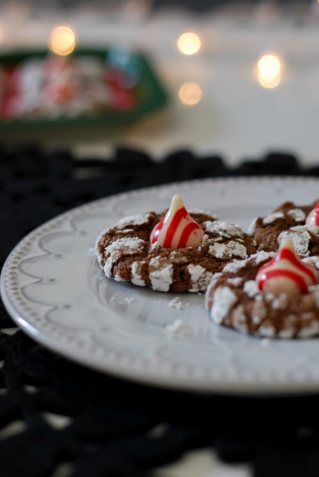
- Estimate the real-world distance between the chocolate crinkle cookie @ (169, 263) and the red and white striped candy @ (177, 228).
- 1.6cm.
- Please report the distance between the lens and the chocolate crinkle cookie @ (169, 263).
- 39.0cm.
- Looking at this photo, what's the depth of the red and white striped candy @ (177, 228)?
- 39.8cm.
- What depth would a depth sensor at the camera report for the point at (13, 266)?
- 39.9cm.
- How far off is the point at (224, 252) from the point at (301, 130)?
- 22.2cm.
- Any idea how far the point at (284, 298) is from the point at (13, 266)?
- 11.1cm.
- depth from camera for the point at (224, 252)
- 39.5cm.
